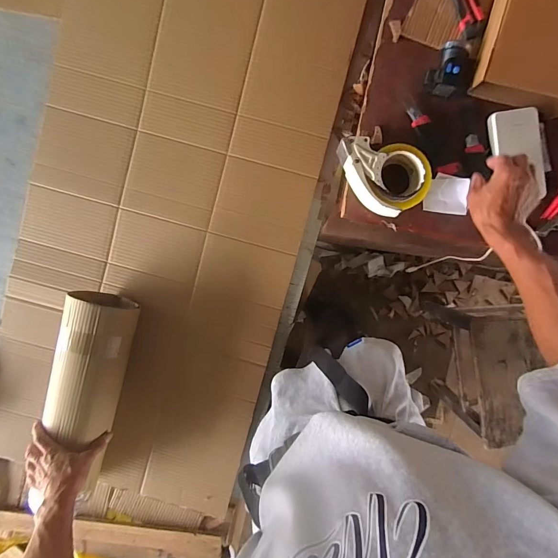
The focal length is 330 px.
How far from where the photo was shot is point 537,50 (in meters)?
0.61

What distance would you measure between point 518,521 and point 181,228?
0.65 metres

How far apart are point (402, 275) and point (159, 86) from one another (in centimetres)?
112.4

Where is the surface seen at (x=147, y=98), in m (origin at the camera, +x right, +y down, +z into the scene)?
(-0.272, -0.375, 0.670)

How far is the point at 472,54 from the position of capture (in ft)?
1.95

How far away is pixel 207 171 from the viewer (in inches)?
26.93

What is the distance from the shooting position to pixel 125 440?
2.589ft

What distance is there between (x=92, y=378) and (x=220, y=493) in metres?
0.38

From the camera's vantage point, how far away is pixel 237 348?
72.0cm

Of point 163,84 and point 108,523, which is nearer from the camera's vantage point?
point 163,84

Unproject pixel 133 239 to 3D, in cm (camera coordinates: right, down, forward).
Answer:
(-31.1, -8.6, 69.7)

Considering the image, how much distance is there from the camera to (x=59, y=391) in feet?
2.03

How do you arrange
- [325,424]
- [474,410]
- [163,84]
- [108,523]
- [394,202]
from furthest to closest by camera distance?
[474,410] > [108,523] > [163,84] > [394,202] > [325,424]

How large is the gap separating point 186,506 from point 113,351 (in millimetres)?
395

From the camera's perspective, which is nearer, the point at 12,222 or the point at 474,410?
the point at 12,222

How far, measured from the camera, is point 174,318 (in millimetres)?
718

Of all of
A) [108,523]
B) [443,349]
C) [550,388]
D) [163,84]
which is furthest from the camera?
[443,349]

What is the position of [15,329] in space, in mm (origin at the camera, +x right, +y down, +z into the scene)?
(-578, 110, 718)

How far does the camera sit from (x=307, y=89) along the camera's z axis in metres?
0.67

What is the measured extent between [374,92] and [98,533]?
1.11m

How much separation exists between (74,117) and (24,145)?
157 mm

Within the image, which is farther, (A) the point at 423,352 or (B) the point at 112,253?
(A) the point at 423,352

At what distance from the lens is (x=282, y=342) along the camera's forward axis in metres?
0.72
